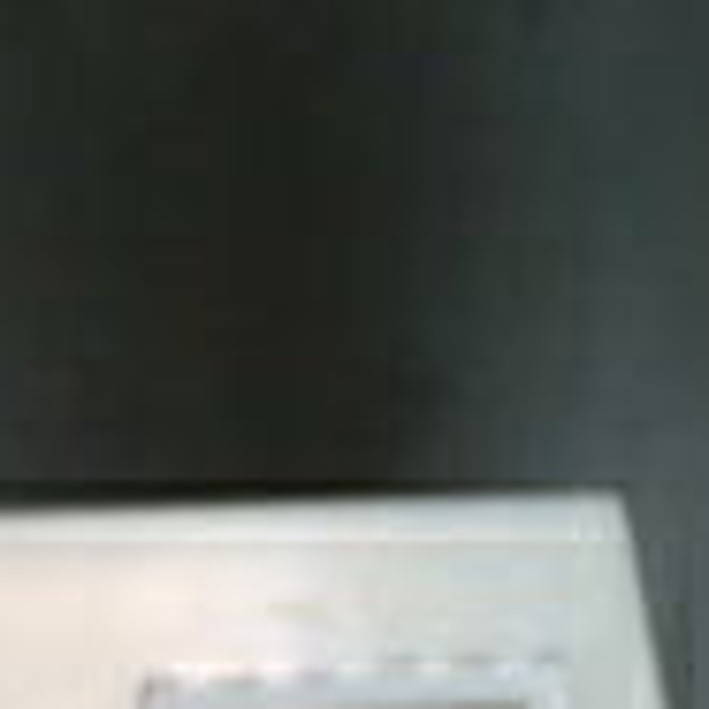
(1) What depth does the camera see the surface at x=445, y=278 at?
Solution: 13.7 centimeters.
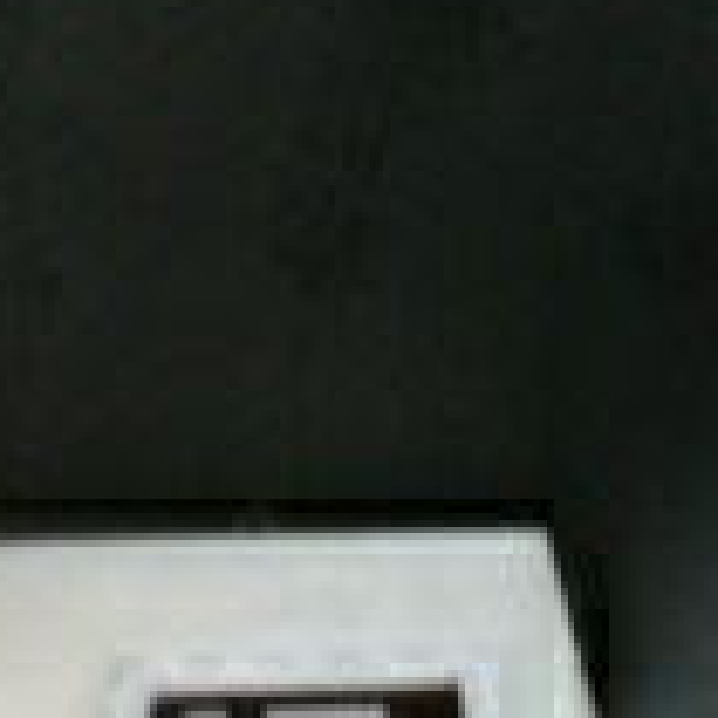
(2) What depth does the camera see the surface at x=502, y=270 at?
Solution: 9.0 centimeters.
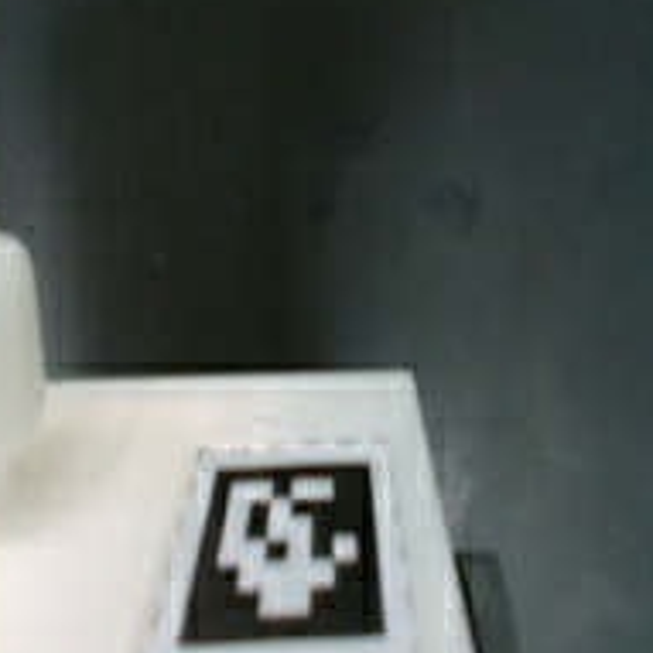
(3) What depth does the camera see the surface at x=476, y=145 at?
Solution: 12.8 centimeters.
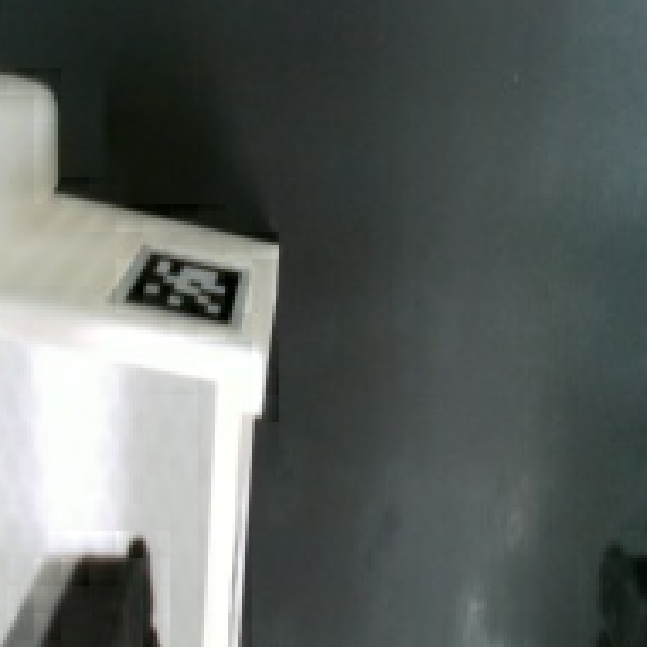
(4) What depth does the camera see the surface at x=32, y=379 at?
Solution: 14.2 centimeters.
